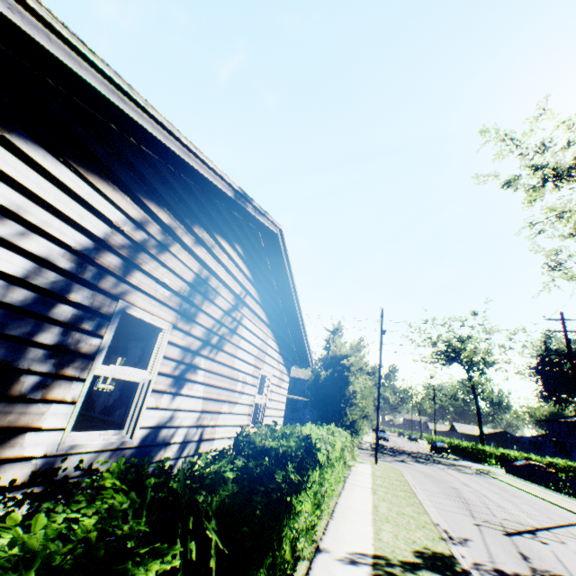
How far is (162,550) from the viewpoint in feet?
5.51

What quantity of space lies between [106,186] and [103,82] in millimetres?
1016

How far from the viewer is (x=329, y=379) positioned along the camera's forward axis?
15656 millimetres

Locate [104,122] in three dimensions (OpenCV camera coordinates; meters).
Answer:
(-1.98, -1.78, 3.11)

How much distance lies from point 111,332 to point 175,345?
1205 millimetres

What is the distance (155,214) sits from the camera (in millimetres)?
3869

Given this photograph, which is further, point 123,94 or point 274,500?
point 274,500

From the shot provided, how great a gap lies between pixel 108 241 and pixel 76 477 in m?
2.51

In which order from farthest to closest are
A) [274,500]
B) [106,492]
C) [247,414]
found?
1. [247,414]
2. [274,500]
3. [106,492]

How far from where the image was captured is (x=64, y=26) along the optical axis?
2109 mm

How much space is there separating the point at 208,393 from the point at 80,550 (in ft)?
13.2

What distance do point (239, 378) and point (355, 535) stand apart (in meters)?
5.05

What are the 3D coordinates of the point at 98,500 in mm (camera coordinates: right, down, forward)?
(-1421, 1596, 2160)

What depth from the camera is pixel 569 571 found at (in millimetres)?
7629

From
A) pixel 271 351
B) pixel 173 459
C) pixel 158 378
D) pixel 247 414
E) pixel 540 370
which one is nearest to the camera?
pixel 158 378

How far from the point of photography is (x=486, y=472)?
93.0 feet

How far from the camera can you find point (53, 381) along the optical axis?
8.98 ft

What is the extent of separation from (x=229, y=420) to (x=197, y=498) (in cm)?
384

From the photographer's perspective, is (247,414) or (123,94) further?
(247,414)

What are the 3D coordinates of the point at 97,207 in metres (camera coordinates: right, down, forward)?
(-2.03, -0.86, 3.08)

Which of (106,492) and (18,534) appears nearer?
(18,534)

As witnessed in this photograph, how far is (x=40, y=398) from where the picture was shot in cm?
263

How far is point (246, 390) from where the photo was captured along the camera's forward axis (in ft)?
22.8
